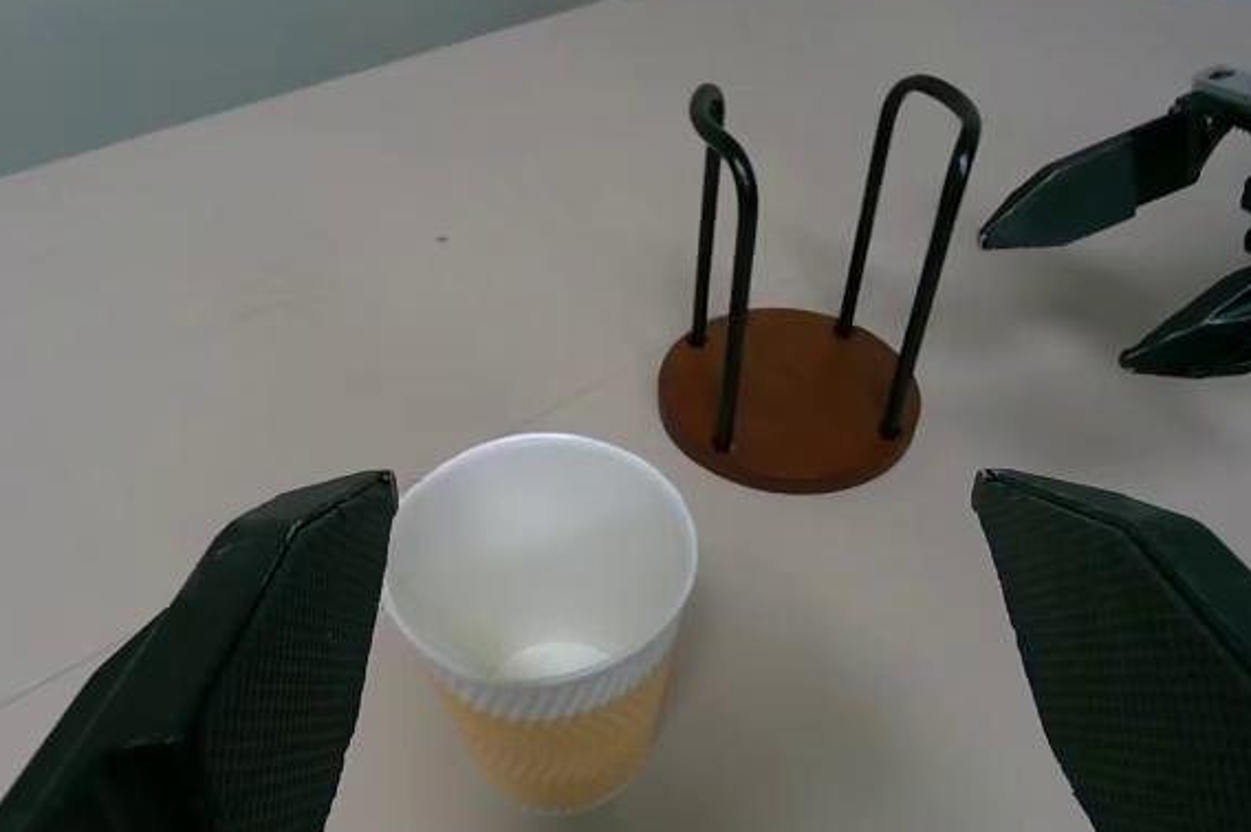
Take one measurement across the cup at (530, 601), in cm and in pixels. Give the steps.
Actual size ≈ 9.1 cm
Endpoints: (485, 774), (573, 437)
Size in pixels = sqrt((573 - 485)^2 + (774 - 437)^2) = 348 px
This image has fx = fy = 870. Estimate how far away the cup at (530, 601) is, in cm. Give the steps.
Distance from the camera = focal length * actual size / size in pixels = 870 * 9.1 / 348 = 22.8 cm
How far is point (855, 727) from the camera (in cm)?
25.4
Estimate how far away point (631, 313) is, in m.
0.399
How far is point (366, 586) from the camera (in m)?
0.093
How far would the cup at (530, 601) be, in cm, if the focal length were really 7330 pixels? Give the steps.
Distance from the camera = focal length * actual size / size in pixels = 7330 * 9.1 / 348 = 191.7 cm
